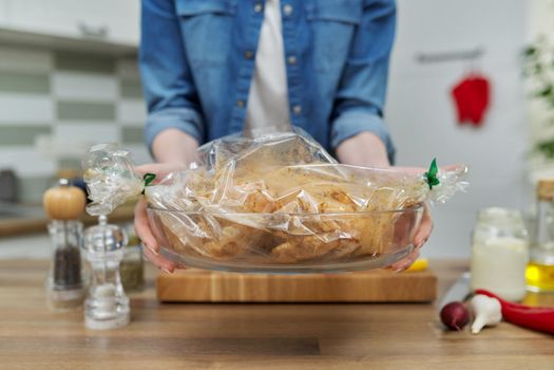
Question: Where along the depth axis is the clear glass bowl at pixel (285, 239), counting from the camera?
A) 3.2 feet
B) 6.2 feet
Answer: A)

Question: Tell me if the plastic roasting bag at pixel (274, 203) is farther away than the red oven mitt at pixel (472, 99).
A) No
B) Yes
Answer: A)

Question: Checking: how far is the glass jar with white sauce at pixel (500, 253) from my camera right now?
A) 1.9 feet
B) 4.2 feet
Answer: B)

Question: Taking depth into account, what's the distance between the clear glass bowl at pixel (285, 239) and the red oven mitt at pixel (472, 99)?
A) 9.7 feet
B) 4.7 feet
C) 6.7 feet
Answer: C)

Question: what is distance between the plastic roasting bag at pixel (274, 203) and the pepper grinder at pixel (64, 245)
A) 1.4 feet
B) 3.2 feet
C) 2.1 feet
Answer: A)

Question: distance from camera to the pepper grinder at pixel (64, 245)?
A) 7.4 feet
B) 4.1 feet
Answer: B)

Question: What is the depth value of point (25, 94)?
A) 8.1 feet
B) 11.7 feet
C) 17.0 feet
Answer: A)

